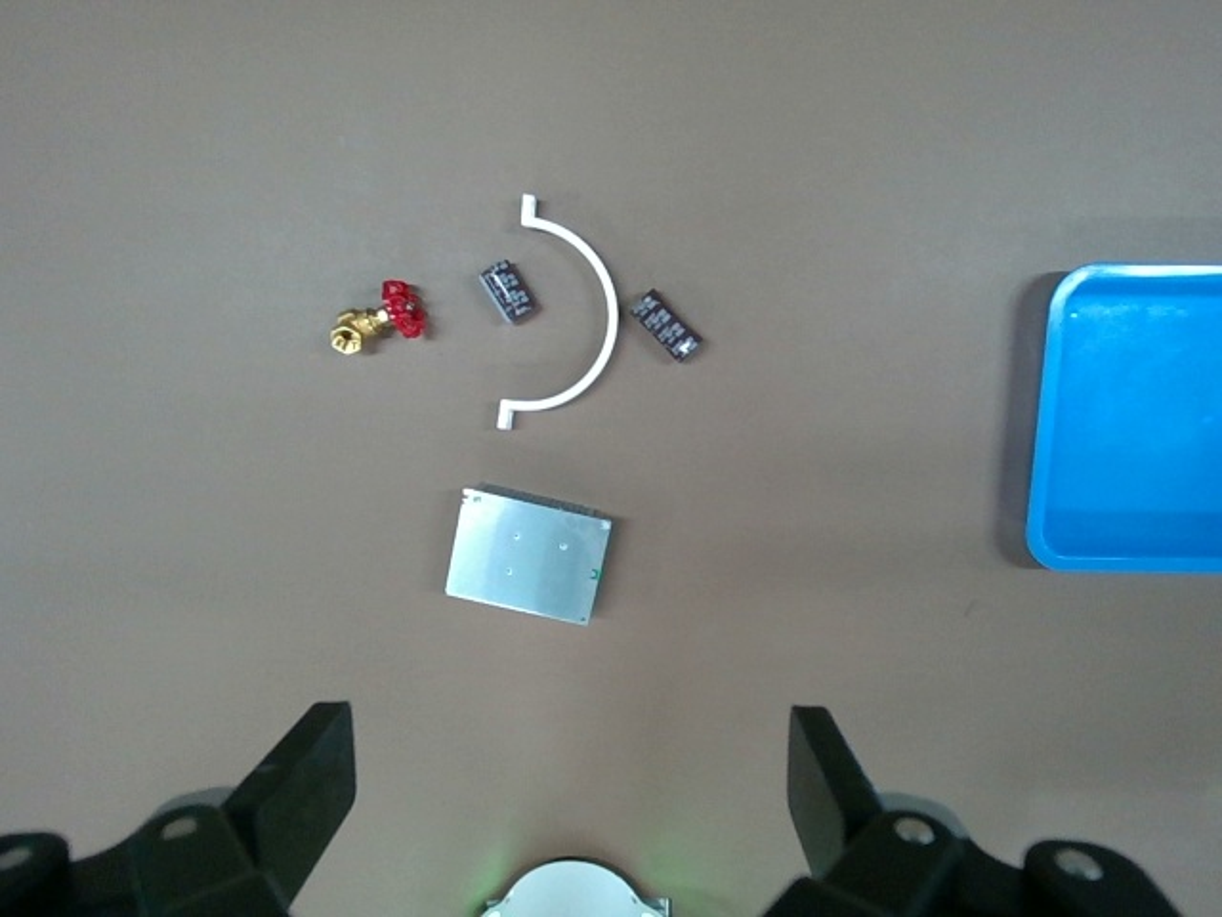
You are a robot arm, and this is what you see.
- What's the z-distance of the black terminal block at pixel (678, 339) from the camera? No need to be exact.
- About 63 cm.
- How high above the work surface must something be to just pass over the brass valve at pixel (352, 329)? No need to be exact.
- About 3 cm.
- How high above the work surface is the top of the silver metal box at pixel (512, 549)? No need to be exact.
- About 4 cm.
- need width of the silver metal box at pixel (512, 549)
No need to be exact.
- About 13 cm.
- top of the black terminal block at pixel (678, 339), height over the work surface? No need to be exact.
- About 3 cm.
